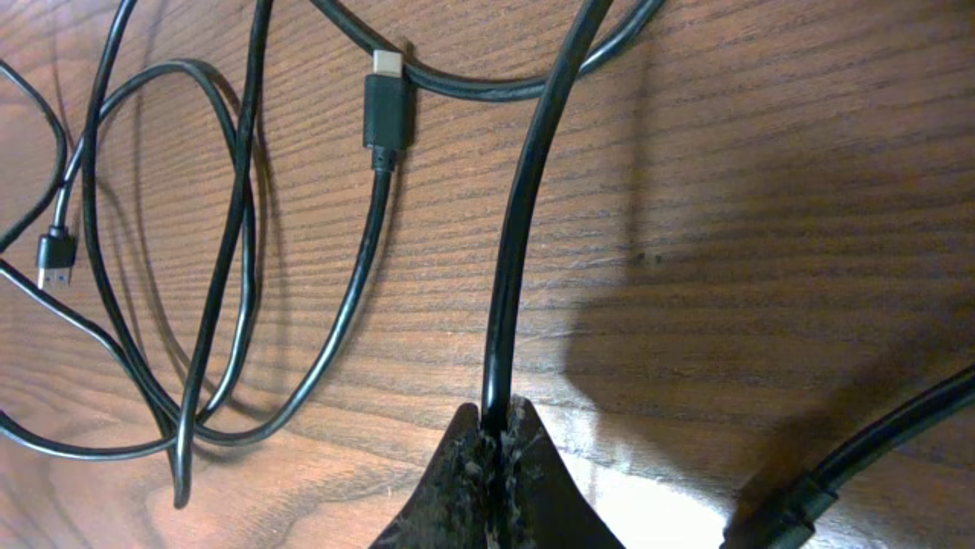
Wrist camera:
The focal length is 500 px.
Query: Tell me the distance between the camera and the black usb plug at (387, 115).
(A) 13.9 centimetres (B) 23.8 centimetres (C) 8.1 centimetres
Result: (A)
Query: Report the longest visible dimension of the black usb plug at (387, 115).
(A) 6.4 centimetres (B) 1.7 centimetres (C) 3.3 centimetres
Result: (C)
Query: What's the black usb plug at (387, 115)'s width?
Result: 1.4 centimetres
